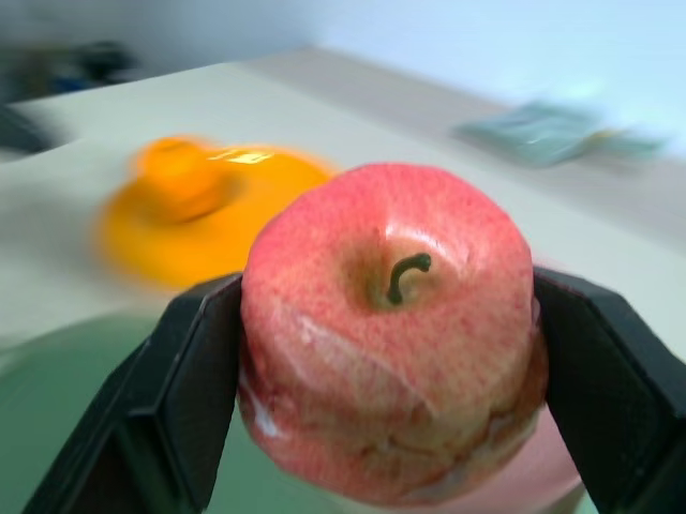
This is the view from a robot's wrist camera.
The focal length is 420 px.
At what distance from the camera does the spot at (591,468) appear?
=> Its depth is about 2.6 in.
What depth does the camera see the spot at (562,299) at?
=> Estimated at 3.0 in.
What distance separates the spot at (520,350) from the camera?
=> 2.8 in from the camera.
